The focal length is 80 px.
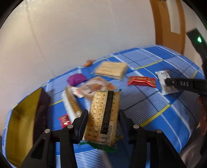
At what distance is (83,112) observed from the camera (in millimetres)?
101

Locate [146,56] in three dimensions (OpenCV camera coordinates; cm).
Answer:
(19.6, -15.1, 29.4)

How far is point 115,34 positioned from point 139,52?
0.529ft

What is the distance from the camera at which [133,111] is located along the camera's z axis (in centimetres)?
14.7

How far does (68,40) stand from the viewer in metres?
0.290

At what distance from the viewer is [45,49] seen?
26.7cm

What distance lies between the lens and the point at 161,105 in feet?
0.444

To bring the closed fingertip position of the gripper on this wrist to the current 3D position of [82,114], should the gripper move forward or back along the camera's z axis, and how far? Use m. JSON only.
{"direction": "back", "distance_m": 0.034}

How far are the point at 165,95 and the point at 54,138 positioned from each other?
8.75 inches

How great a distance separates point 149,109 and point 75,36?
1.294 ft

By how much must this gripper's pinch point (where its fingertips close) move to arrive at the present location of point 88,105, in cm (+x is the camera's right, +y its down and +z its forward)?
(-3.4, 0.1, 5.6)

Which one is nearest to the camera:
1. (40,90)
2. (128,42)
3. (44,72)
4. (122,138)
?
(122,138)

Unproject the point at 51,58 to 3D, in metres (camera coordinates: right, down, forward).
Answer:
(-0.252, -0.157, 0.310)

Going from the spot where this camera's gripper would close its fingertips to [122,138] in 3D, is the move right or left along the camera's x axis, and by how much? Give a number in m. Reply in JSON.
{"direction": "right", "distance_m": 0.034}

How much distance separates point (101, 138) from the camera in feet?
0.295

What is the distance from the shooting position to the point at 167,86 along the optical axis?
14.6 centimetres

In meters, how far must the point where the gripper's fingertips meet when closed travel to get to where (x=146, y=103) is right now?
0.096

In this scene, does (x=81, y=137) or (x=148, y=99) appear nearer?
(x=81, y=137)

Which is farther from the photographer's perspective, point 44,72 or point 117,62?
point 44,72

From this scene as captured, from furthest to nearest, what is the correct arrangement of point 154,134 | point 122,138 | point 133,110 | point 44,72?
point 44,72
point 133,110
point 122,138
point 154,134

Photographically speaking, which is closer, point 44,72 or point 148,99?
point 148,99

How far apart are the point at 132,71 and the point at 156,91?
0.105m

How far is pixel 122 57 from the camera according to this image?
317 mm

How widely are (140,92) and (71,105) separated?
0.545ft

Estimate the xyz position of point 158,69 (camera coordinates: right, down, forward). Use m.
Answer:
(0.190, -0.068, 0.217)

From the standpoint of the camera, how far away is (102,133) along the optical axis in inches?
3.70

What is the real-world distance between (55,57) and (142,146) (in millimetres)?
430
